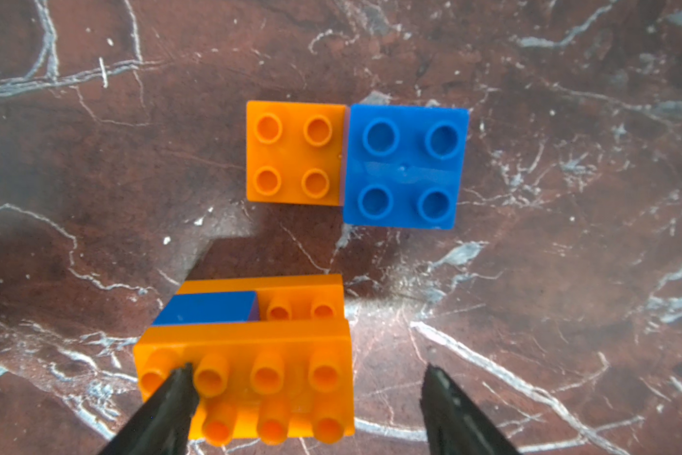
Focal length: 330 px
Operator: From the camera's view, the space between the blue brick located at (x=406, y=144) and the orange square located at (x=292, y=132) lies on which side of the orange square located at (x=292, y=132), left or right?
Robot: Right.
Operator: Would choosing the blue brick located at (x=406, y=144) be an error if the request was for whichever of the blue brick located at (x=406, y=144) and the orange square located at (x=292, y=132) is further left in the image?
Robot: Yes.
